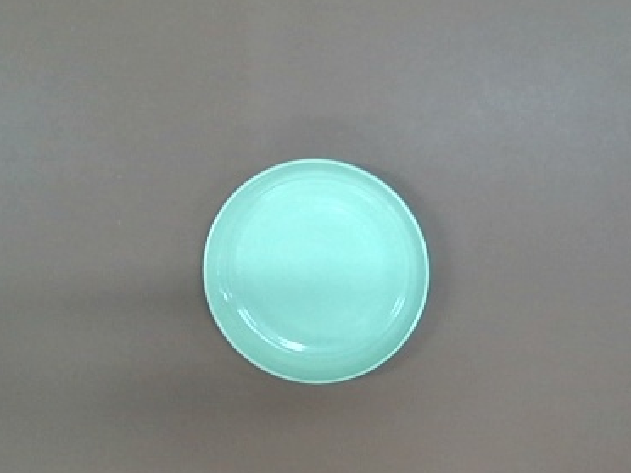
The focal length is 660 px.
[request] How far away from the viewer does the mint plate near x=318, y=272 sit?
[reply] 0.597 m
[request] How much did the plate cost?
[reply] Can't tell from the photo.
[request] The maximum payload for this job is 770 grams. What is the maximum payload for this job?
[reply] 770 grams
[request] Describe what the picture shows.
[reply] A round, shiny mint-green plate sits alone on a plain brownish-grey surface, seen from above.
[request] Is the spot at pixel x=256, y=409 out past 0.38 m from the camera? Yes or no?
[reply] yes
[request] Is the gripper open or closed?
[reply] Can't tell; no gripper is visible.
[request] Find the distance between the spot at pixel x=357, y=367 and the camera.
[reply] 0.583 m
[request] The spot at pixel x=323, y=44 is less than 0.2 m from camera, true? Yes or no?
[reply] no
